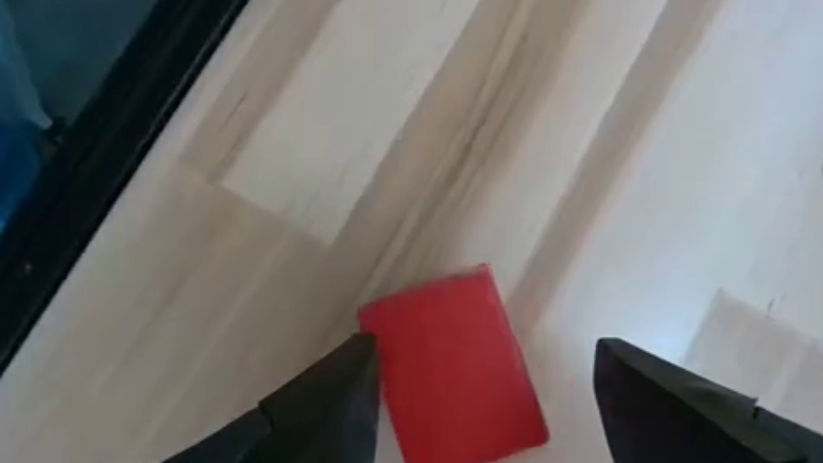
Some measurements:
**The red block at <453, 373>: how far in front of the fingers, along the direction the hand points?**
5 mm

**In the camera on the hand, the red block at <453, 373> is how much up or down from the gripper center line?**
Down by 6 mm

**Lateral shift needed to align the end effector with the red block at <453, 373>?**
Left by 7 mm

